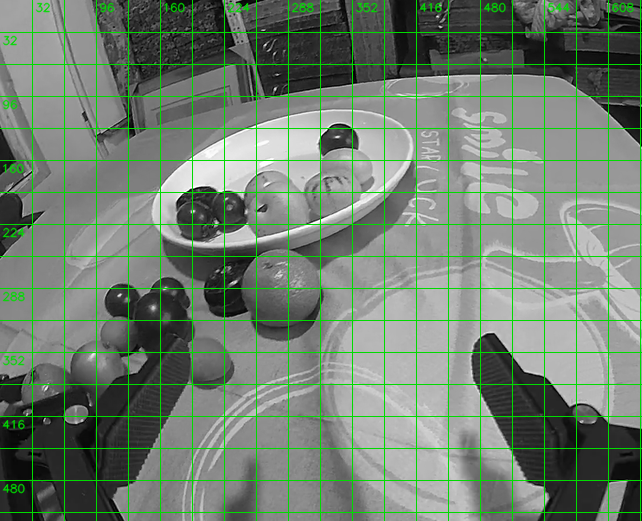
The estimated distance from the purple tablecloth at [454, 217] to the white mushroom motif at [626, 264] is 14 cm.
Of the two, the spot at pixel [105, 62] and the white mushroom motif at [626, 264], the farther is the spot at pixel [105, 62].
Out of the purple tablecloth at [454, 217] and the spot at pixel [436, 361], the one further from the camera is the purple tablecloth at [454, 217].
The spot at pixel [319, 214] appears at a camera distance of 26 cm.
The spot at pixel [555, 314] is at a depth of 18 cm.
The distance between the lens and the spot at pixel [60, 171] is 119 cm.
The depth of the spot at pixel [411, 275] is 23 cm.
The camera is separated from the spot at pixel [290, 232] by 24 cm.
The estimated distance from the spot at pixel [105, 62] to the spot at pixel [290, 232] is 167 cm.
